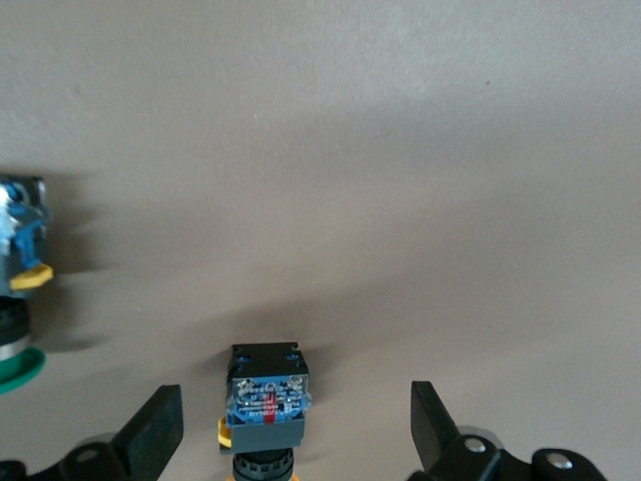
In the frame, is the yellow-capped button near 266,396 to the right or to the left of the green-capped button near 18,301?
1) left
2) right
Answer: 2)
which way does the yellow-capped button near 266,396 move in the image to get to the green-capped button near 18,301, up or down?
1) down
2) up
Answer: 2)
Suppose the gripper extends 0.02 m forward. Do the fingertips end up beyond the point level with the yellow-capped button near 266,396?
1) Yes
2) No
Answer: 1)
